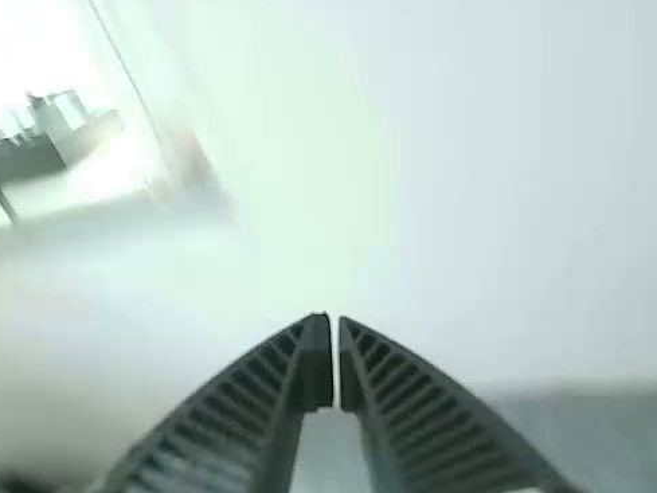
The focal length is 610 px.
Relative to the camera, pixel (503,27) sits at a depth of 38.4 centimetres.
A straight line from pixel (521,40) to pixel (503,27) would be 1.5 centimetres long.
The depth of pixel (492,7) is 37.9 centimetres.
Pixel (521,40) sits 38.5 centimetres from the camera.
The distance between the lens and pixel (521,36) is 38.4 centimetres.
Pixel (492,7) and pixel (521,36) are 2.7 centimetres apart.
